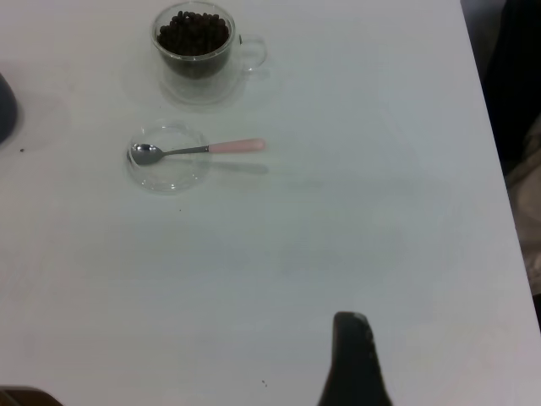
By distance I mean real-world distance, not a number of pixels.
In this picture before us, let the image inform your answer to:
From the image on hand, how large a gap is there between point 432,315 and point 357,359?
40.7cm

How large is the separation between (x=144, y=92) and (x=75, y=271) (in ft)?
0.734

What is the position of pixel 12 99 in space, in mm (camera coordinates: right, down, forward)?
(-271, -116, 555)

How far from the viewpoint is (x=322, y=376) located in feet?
1.466

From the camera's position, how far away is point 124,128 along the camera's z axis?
56.8cm

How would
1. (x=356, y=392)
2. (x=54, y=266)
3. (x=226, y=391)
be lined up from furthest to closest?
(x=54, y=266), (x=226, y=391), (x=356, y=392)

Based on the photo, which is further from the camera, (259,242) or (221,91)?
(221,91)

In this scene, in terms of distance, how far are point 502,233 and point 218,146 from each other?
0.298m

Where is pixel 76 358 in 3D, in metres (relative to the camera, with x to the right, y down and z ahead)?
(-0.164, 0.130, 0.448)

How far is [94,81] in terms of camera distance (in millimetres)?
598

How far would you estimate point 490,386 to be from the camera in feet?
1.467

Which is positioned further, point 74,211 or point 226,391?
point 74,211

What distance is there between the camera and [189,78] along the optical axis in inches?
21.90

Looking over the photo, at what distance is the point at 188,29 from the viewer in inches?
21.39

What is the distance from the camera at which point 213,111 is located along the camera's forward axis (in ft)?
1.916

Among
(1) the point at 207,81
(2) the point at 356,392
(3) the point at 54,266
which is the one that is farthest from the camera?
(1) the point at 207,81

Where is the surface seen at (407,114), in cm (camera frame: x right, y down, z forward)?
(16.2, -10.6, 59.0)

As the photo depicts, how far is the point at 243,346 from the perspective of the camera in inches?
18.00

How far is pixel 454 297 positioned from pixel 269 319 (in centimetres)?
17.5

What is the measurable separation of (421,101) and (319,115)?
0.122 metres

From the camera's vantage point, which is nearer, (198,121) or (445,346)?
(445,346)

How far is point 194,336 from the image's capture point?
18.10 inches

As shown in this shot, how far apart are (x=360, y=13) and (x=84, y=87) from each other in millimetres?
356
